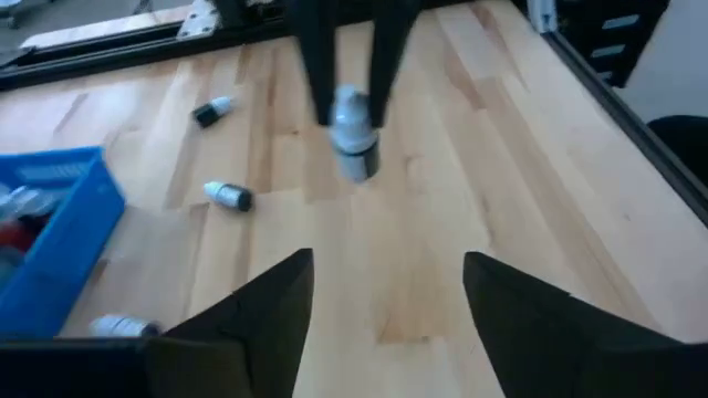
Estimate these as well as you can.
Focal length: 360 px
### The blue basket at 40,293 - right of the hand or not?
No

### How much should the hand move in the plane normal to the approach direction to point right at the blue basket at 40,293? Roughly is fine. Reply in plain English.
To line the gripper up with the blue basket at 40,293 in its own frame, it should move 22 centimetres to the left and 8 centimetres down.

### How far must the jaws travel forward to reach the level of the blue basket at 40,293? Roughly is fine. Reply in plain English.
The forward distance from the fingertips along the tool axis to the blue basket at 40,293 is 11 centimetres.

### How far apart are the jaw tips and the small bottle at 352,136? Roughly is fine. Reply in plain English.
The small bottle at 352,136 is located 4 centimetres from the end effector's fingertips.

